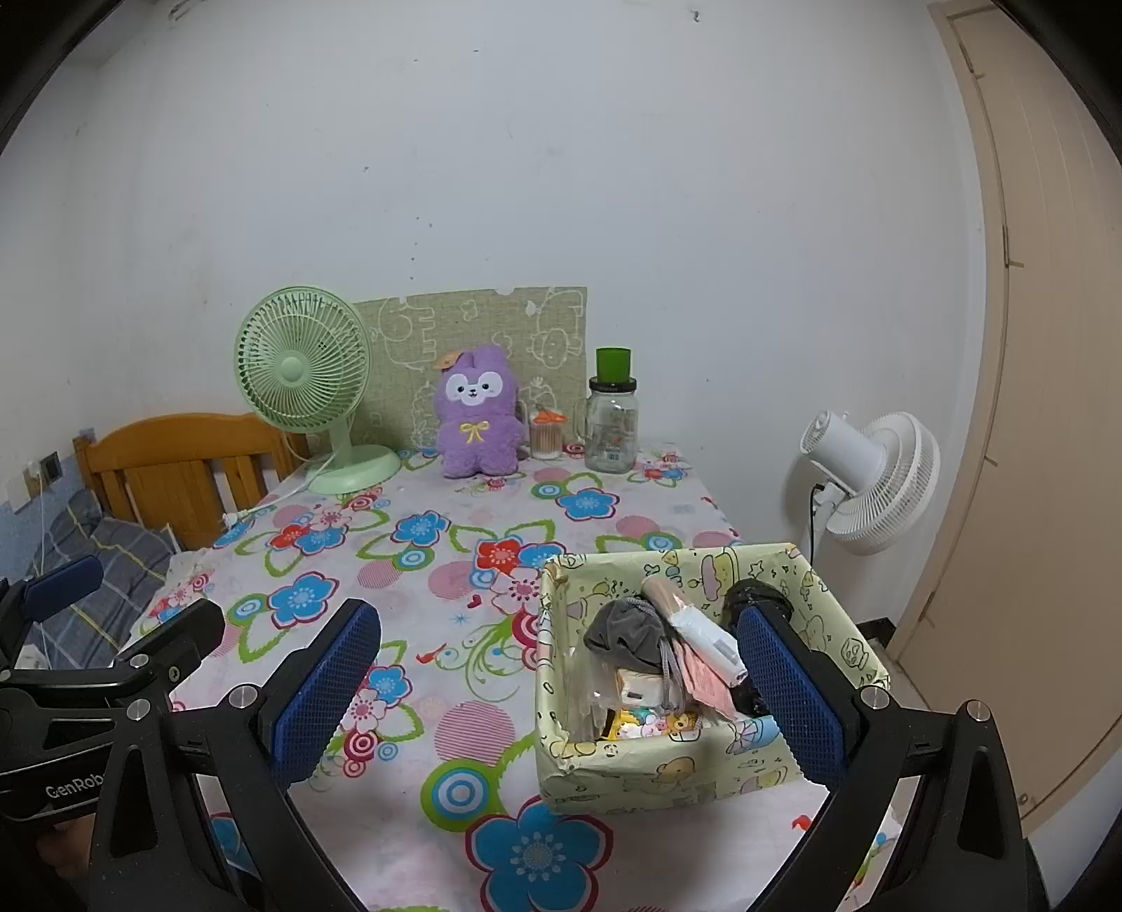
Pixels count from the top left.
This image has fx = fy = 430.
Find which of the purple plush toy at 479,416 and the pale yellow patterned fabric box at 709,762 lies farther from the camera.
purple plush toy
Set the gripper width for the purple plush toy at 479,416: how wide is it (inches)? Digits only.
5.0
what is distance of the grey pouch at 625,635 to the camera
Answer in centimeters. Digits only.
25.3
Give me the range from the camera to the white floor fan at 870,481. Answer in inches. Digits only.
24.9
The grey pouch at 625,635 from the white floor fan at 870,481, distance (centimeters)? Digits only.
65.4
